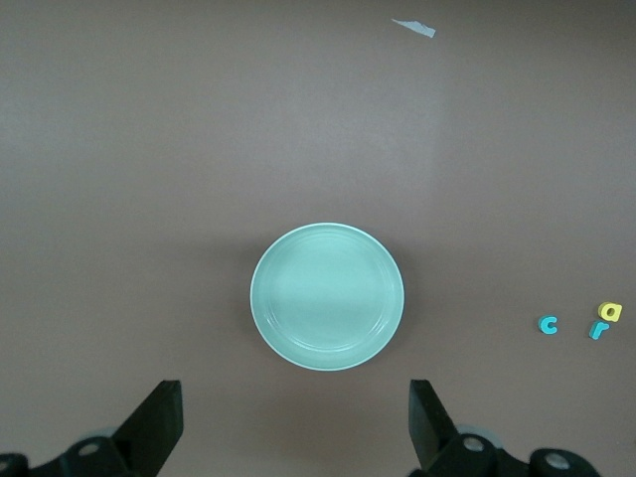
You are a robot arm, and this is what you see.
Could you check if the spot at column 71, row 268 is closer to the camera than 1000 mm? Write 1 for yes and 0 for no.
1
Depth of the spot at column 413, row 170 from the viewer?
Approximately 493 mm.
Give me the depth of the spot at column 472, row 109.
Somewhere near 480 mm.
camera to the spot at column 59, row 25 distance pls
Somewhere near 476 mm.
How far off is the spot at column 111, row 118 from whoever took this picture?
I'd say 491 mm.
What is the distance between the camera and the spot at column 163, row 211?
507 mm.
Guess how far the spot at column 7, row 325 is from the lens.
The spot at column 7, row 325 sits about 536 mm away.
